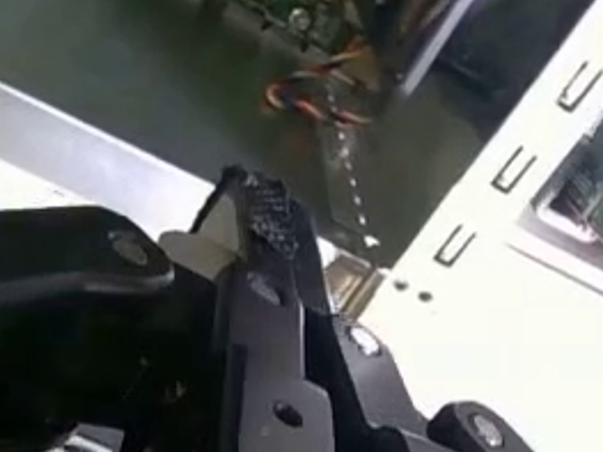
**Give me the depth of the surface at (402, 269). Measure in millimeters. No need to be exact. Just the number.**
216

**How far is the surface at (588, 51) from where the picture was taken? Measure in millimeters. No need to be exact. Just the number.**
193

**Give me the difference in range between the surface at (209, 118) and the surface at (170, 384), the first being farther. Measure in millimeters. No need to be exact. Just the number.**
146

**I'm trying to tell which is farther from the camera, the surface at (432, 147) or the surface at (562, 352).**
surface at (562, 352)

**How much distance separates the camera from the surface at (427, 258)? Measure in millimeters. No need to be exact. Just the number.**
215

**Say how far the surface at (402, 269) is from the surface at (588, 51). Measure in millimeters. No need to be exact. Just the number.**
62

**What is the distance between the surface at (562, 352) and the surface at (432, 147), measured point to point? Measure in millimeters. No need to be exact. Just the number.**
248

